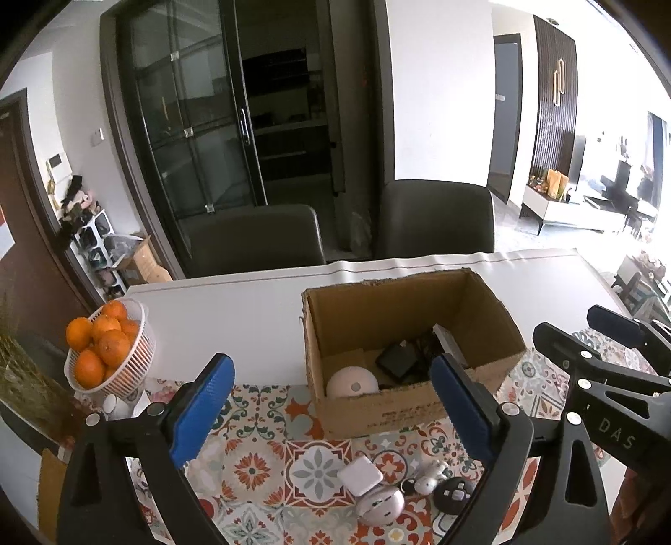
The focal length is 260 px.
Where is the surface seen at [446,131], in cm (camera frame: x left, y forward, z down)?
(-59.5, 108.7, -80.9)

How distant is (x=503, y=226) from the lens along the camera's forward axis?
208.7 cm

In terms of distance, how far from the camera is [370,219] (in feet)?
5.498

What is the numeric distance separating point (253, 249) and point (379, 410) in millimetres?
514

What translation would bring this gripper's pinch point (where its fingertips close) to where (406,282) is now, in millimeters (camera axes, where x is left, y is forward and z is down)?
(-95, 193, -38)

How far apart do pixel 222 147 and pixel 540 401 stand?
5.363 ft

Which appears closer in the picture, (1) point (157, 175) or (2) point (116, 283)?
(1) point (157, 175)

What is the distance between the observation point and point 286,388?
14.84 inches

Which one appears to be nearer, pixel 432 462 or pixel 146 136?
pixel 432 462

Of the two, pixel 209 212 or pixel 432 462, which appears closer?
pixel 432 462

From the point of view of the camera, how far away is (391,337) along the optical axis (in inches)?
15.41

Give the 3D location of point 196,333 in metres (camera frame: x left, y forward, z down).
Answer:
(0.282, 0.474, 0.099)

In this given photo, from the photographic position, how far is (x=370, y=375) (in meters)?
0.338

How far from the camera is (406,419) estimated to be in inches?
10.89

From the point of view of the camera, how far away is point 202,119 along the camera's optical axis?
3.509 ft

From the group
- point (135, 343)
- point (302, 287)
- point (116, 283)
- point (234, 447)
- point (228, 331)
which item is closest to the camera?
point (234, 447)

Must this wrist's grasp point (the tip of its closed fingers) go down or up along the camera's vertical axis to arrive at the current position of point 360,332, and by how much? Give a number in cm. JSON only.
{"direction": "down", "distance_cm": 3.5}

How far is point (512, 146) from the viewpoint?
2.376 meters

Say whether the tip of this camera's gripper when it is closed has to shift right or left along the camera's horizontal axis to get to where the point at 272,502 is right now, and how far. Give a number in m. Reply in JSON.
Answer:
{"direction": "left", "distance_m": 0.079}

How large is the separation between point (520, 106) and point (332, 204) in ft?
7.787

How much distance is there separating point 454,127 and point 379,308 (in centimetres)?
126.4

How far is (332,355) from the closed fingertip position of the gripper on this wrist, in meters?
0.284

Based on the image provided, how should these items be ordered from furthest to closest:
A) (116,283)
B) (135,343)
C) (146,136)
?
1. (116,283)
2. (146,136)
3. (135,343)

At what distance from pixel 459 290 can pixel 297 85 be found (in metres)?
3.137

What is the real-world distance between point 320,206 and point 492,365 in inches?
94.31

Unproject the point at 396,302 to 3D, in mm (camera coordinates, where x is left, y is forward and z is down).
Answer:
(-87, 343, 24)

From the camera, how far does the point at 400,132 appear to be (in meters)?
1.100
